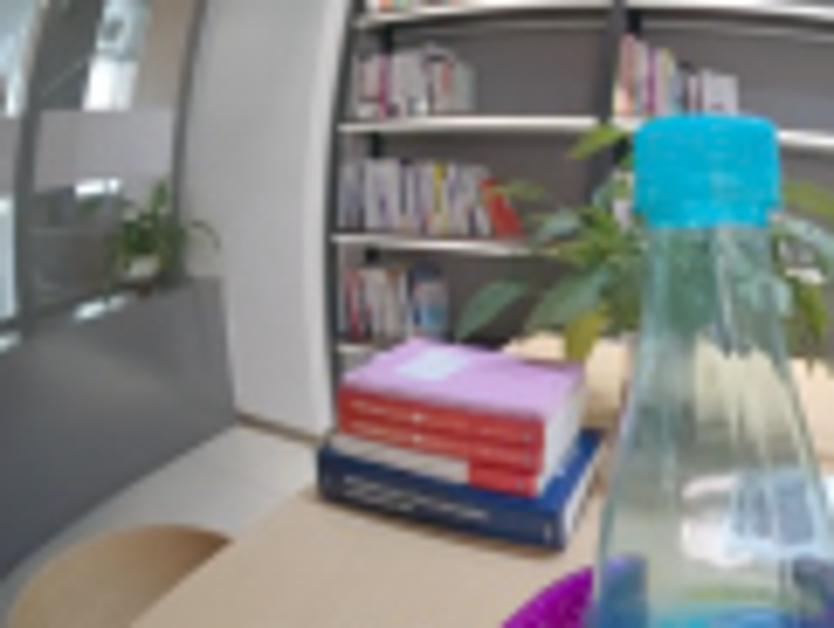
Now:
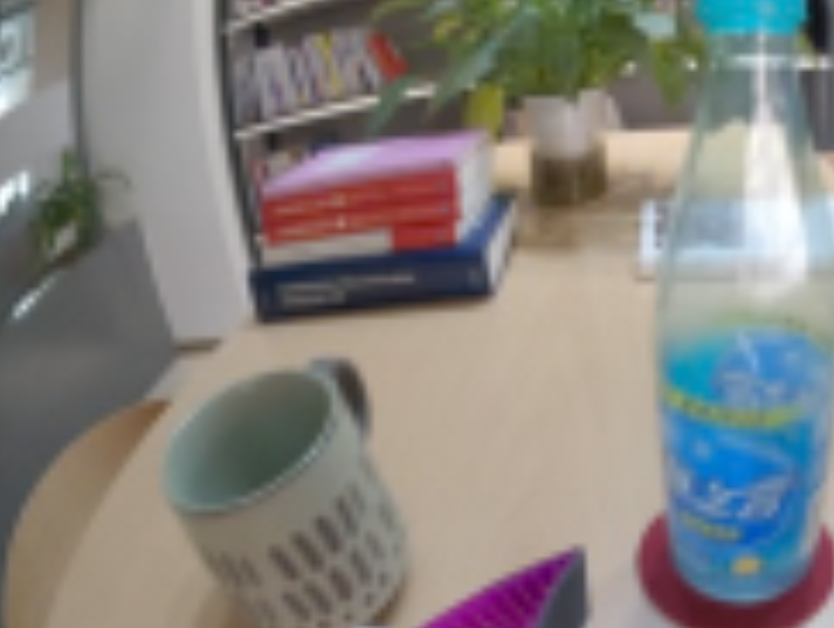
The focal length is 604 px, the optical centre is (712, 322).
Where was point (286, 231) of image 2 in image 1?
[361, 426]
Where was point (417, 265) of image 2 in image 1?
[490, 504]
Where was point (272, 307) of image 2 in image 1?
[336, 491]
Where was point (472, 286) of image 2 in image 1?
[544, 539]
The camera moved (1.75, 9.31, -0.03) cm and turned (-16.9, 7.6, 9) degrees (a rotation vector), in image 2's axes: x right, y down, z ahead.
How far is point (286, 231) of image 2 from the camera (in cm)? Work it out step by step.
Match in image 1: (361, 426)
Lens distortion: too large to triangulate
Depth by eye ≈ 43.5 cm
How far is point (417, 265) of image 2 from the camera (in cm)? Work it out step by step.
Match in image 1: (490, 504)
Lens distortion: too large to triangulate
Depth by eye ≈ 45.8 cm
